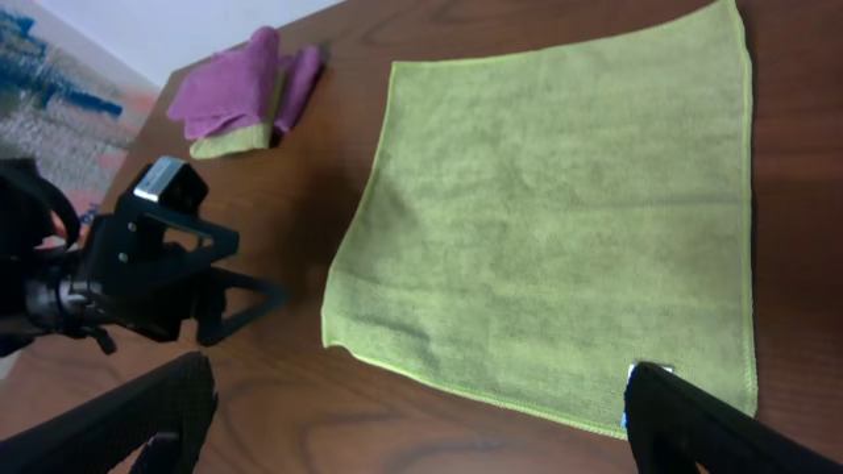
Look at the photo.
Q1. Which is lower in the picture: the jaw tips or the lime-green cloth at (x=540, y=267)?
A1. the jaw tips

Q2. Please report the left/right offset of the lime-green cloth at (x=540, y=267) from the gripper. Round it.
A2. right by 8 cm

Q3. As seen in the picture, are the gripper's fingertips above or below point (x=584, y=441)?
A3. above

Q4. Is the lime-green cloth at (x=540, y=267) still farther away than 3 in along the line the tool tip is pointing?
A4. yes

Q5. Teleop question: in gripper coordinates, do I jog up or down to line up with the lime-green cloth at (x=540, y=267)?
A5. down

